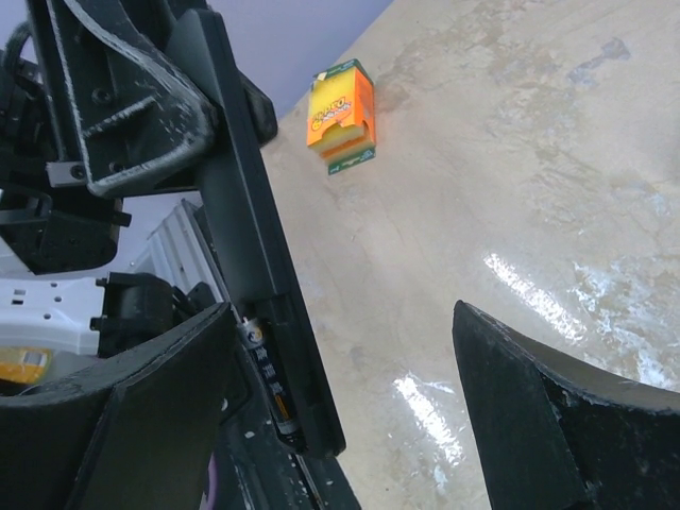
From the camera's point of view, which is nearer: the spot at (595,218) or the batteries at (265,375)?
batteries at (265,375)
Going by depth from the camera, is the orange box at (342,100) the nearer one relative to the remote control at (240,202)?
Nope.
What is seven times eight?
Fifty-six.
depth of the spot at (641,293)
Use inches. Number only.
12.0
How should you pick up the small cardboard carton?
Grip its sides gently to avoid crushing it.
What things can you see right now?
I can see a long black object holding a battery, an orange and yellow box, black gripper fingers, parts of a robot arm and a shiny, patchy surface.
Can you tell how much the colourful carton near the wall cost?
No, I can't tell its price from here.
